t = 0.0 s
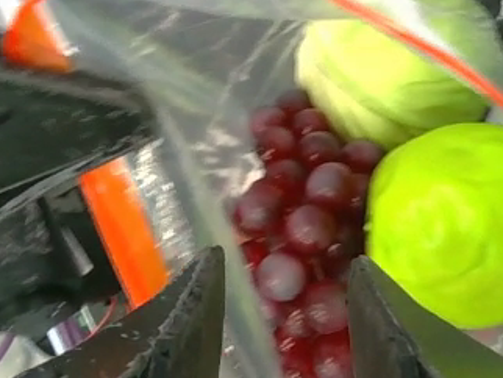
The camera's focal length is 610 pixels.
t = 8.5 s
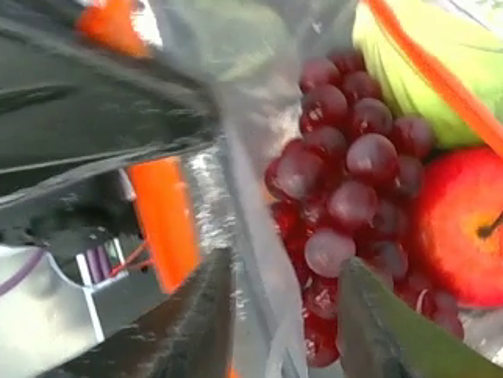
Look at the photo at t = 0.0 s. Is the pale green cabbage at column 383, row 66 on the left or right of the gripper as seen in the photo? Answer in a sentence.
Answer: With respect to the fingers, the pale green cabbage at column 383, row 66 is located on the right.
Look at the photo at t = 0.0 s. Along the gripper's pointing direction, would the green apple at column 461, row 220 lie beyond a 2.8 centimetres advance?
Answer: Yes
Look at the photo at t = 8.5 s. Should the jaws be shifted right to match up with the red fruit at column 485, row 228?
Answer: Yes
